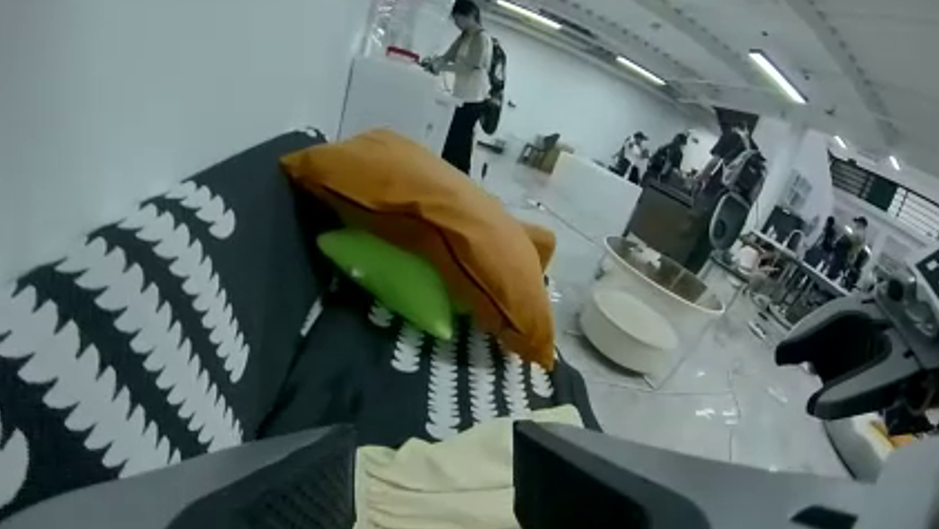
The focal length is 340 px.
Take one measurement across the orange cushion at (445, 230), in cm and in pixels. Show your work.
Actual size ≈ 42.9 cm
Opposite edges: (333, 144), (549, 309)
Apparent size = √((549 - 333)² + (309 - 144)²) = 272 px
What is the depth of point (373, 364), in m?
0.528
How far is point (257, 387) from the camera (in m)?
0.350
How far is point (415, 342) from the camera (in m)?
0.594
